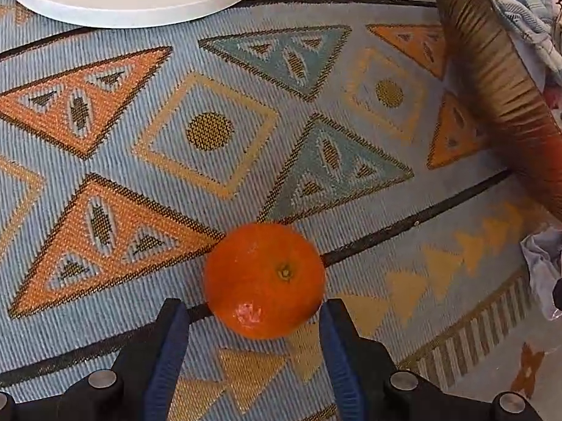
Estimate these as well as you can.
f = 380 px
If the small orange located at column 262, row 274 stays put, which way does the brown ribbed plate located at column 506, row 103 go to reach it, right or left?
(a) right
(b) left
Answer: b
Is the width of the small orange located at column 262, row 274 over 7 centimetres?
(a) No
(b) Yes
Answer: a
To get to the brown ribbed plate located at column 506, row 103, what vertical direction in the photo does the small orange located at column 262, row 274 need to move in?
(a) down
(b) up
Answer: b
